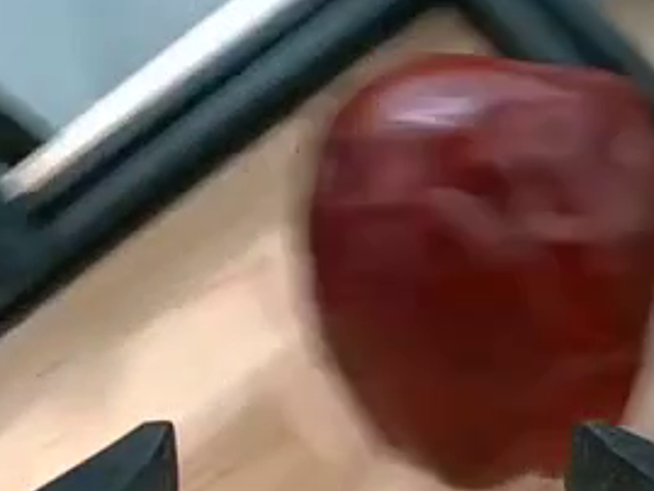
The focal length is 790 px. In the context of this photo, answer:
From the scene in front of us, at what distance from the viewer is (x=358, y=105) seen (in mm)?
154

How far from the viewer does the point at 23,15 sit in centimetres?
139.7

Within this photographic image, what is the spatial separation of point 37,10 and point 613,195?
1.421 meters

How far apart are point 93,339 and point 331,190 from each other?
0.102 metres

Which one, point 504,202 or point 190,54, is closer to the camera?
point 504,202

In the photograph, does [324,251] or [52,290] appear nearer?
[324,251]

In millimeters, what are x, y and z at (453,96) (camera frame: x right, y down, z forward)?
(23, -27, 148)

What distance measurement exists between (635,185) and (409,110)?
0.043 metres

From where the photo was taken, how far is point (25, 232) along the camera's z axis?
210 mm

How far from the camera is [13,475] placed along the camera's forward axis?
0.698 feet

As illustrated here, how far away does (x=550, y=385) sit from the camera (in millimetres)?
141

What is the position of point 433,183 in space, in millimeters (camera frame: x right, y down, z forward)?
(19, -11, 143)

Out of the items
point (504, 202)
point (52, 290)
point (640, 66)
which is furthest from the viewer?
point (52, 290)

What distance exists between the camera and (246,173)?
225mm

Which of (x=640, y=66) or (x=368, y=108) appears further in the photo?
(x=640, y=66)

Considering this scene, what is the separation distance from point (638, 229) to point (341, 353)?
2.37 inches

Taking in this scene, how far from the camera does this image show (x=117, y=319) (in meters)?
0.220

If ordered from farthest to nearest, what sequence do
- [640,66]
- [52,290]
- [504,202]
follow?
[52,290]
[640,66]
[504,202]

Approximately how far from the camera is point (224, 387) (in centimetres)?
20.7

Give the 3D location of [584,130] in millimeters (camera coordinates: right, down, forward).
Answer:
(46, -20, 144)

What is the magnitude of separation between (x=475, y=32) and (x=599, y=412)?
114mm

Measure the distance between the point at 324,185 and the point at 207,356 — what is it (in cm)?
7.7

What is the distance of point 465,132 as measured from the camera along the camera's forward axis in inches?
5.67
